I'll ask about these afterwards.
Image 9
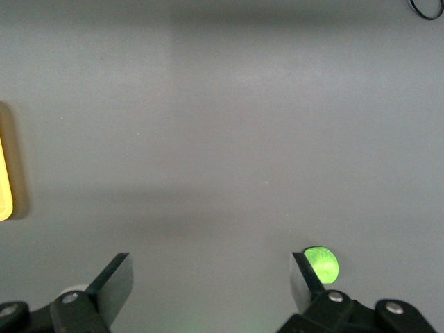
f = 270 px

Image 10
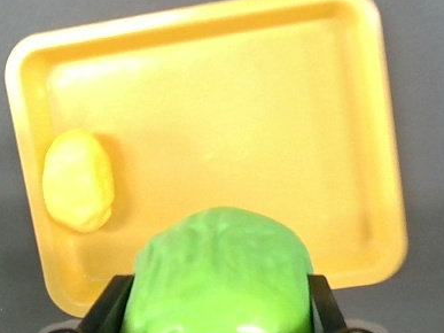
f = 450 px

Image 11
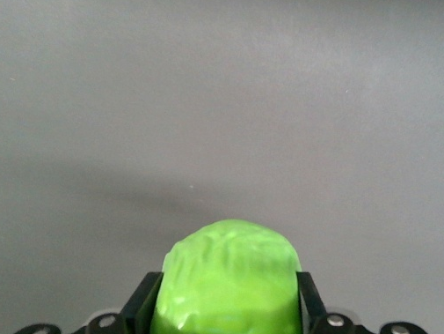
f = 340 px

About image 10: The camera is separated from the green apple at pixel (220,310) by 134 mm.
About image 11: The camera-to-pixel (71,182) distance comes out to 518 mm.
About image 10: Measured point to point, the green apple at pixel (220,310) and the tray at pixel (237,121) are 293 mm apart.
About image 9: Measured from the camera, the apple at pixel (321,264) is 544 mm away.
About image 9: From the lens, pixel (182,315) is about 646 mm away.
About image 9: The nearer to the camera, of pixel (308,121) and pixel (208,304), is pixel (308,121).
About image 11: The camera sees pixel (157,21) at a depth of 467 mm.
